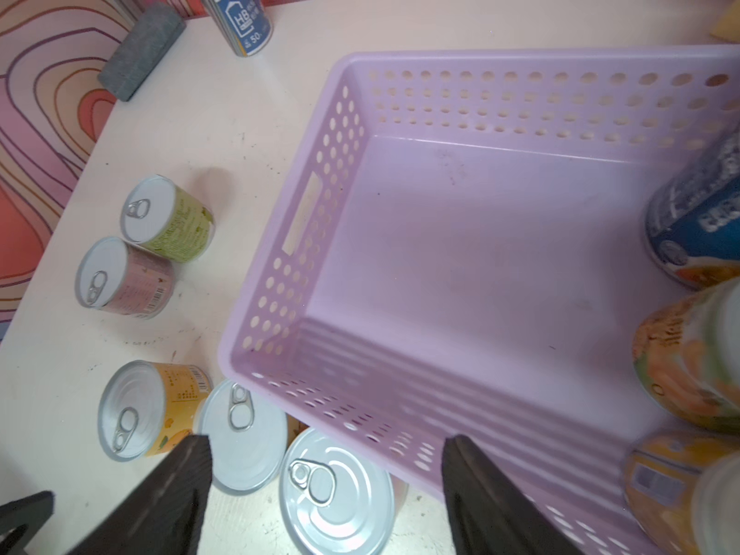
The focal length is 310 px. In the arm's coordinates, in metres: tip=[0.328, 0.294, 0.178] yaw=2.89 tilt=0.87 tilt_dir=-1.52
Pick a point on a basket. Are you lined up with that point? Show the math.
Basket: at (453, 286)
Going straight down, the gripper lands at: (404, 422)
Offset right in the image ≈ 0.049 m
Offset up in the image ≈ 0.100 m
Image right, in the arm's axes = (cos(yaw), sin(yaw)) = (cos(2.89), sin(2.89)) = (-0.969, 0.249)
Image up, in the arm's axes = (-sin(yaw), cos(yaw)) = (-0.249, -0.969)
Move = offset right × image right + offset up × image up = 0.049 × (-0.969, 0.249) + 0.100 × (-0.249, -0.969) = (-0.072, -0.085) m
Target = tip + move = (0.328, 0.294) + (-0.072, -0.085) = (0.256, 0.209) m
Length of the move = √((-0.072)² + (-0.085)²) = 0.111 m
Lined up (within 0.02 m)? 0.111 ≥ 0.02, so no
